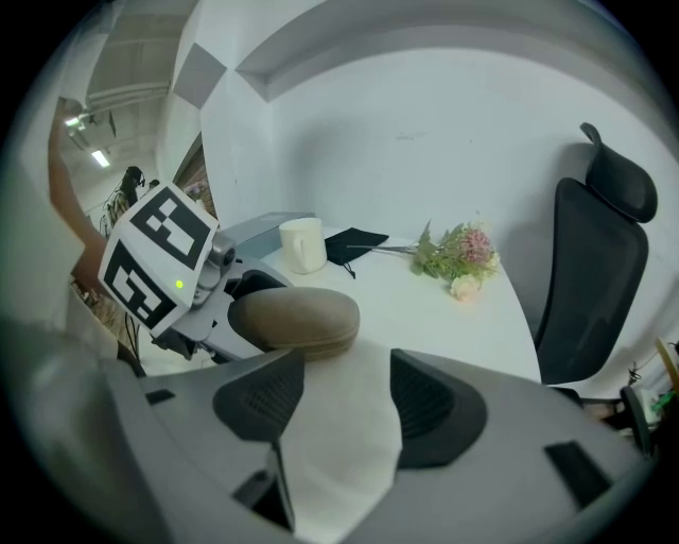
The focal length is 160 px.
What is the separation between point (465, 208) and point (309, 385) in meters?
0.52

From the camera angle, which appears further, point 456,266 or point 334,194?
point 334,194

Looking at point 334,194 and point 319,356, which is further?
point 334,194

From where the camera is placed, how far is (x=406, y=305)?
8.99 inches

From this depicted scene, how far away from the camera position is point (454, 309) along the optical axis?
0.684 feet

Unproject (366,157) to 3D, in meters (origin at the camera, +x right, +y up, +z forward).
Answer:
(0.067, 0.354, 0.435)

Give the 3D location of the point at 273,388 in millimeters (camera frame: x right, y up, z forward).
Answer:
(-35, -56, 63)

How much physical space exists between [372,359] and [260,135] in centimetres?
86.9

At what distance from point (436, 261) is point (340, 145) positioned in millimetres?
481

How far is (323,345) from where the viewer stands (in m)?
0.14

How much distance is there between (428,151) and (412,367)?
0.50m

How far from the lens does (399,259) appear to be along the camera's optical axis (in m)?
0.34

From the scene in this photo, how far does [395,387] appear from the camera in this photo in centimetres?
8.6

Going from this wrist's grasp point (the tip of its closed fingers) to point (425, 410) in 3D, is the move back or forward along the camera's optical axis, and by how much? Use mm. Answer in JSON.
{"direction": "back", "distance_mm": 50}

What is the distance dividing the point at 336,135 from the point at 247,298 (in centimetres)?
56.5

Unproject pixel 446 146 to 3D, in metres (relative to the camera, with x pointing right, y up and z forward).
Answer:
(0.265, 0.329, 0.313)

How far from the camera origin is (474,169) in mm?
303

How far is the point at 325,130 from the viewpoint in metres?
0.45

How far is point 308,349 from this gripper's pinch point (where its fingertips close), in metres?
0.05

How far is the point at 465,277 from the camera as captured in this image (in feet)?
0.70

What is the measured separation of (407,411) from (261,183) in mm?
823

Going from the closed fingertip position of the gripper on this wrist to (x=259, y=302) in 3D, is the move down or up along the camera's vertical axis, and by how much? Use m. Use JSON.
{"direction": "up", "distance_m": 0.022}

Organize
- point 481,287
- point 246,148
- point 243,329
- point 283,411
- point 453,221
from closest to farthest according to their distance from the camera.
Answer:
point 283,411 → point 243,329 → point 481,287 → point 453,221 → point 246,148

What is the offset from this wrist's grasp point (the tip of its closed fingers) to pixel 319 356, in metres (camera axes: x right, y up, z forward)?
(-0.018, -0.030, 0.038)

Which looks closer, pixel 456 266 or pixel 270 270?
pixel 270 270

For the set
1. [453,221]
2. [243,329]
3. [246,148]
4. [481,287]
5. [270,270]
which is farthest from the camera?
[246,148]

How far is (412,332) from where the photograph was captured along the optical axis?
188 millimetres
